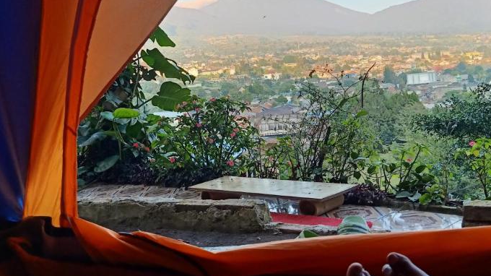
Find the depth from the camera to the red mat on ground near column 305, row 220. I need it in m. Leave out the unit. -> 3.15
